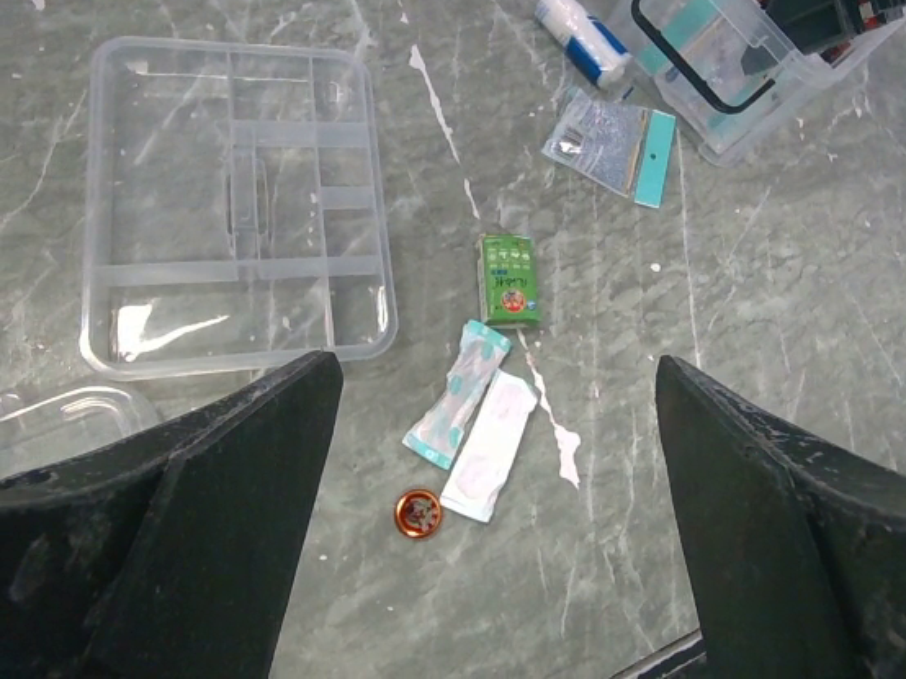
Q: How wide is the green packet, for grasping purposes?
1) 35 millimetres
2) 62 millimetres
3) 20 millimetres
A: 1
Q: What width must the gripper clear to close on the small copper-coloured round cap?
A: 25 millimetres.
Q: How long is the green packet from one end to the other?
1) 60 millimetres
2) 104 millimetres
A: 1
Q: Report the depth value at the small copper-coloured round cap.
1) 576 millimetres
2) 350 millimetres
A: 2
